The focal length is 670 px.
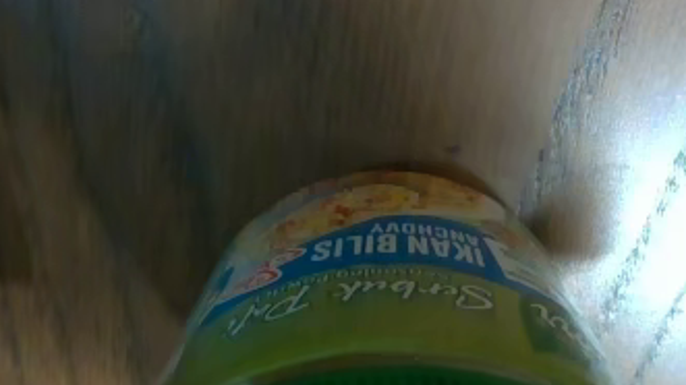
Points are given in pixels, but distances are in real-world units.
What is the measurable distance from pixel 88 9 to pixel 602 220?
0.311 feet

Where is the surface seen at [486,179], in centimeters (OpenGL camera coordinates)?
(2.6, 0.2, -11.9)

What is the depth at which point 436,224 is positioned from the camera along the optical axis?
0.096 metres

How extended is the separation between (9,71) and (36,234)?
1.16 inches

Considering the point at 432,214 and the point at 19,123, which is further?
the point at 19,123

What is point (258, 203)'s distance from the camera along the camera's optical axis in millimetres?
123

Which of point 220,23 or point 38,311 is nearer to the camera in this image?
point 220,23

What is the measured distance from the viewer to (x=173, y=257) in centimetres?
12.8

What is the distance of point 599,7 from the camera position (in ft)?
0.353

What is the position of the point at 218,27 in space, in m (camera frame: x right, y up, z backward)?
(-0.020, 0.027, -0.113)

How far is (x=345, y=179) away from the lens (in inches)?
4.67

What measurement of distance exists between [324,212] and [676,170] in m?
0.064

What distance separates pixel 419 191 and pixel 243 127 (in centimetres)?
3.3

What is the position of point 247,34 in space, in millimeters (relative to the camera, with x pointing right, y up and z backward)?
(-15, 26, -113)

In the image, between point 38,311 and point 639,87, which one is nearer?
point 639,87

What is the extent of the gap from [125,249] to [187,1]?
47 mm

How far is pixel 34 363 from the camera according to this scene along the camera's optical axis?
0.138 metres

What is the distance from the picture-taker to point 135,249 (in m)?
0.128

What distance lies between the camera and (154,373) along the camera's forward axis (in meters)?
0.137

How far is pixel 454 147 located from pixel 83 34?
0.064 metres

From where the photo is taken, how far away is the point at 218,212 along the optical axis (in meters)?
0.124
